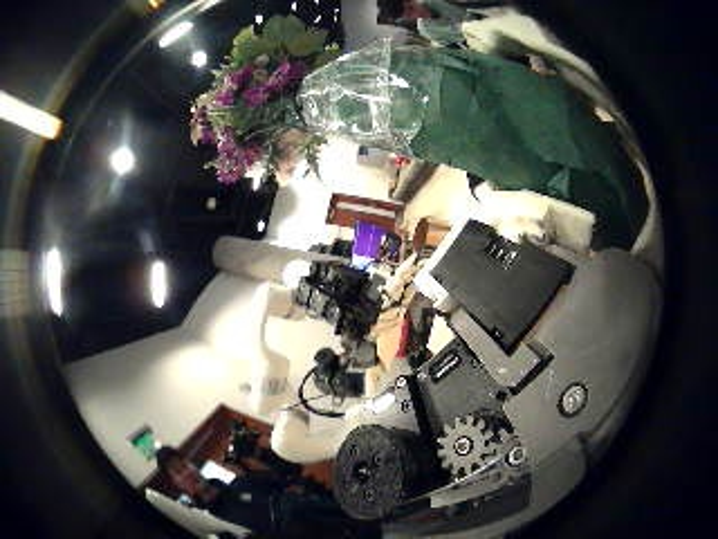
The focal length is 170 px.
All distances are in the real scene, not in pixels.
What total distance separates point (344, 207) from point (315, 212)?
738 mm

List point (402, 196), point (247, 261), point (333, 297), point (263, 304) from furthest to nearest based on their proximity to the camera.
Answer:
point (402, 196) > point (247, 261) > point (263, 304) > point (333, 297)

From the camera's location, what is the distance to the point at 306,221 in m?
3.91

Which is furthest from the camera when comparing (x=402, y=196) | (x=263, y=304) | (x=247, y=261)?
(x=402, y=196)

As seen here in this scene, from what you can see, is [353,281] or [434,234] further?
[434,234]

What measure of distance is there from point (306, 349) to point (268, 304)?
6.395 ft

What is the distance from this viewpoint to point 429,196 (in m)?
2.56

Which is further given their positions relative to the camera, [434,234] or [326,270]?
[434,234]

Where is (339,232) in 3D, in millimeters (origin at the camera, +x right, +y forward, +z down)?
(-349, 4041, -793)

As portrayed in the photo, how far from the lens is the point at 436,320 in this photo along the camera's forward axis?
0.72m

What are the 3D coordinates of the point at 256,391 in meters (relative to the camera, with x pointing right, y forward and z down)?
(-0.205, 0.271, 0.266)

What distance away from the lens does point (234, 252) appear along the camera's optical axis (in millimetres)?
2278

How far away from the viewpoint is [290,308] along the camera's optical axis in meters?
0.34

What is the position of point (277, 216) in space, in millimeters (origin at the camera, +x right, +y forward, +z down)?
(-1881, 3830, -1183)

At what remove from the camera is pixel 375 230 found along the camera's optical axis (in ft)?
6.67

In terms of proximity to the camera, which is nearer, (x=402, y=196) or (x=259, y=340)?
(x=259, y=340)

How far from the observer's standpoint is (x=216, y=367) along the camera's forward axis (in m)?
1.36

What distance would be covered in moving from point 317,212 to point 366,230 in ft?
7.66

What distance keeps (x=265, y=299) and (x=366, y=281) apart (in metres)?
0.21

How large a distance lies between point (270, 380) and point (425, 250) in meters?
0.47

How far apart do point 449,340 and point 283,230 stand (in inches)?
159.32

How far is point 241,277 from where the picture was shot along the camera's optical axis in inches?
97.98

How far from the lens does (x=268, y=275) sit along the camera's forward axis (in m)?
2.26
